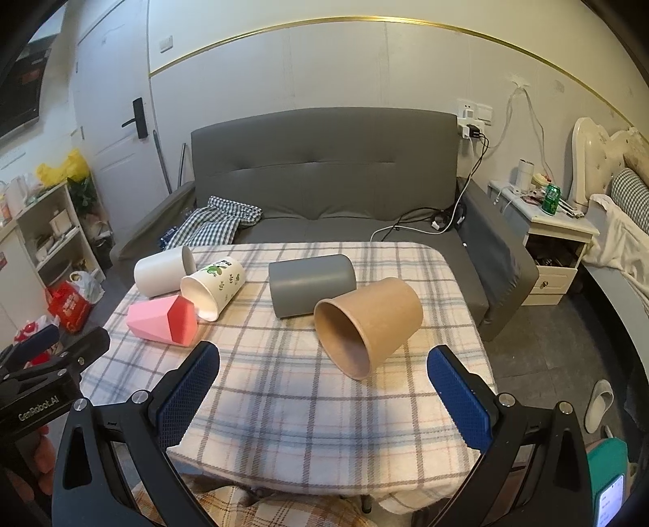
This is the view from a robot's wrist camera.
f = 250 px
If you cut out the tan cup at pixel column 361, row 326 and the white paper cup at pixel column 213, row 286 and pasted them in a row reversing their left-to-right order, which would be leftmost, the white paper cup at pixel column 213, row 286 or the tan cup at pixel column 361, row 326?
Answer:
the tan cup
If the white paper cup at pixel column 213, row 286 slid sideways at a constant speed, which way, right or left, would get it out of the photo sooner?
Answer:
left
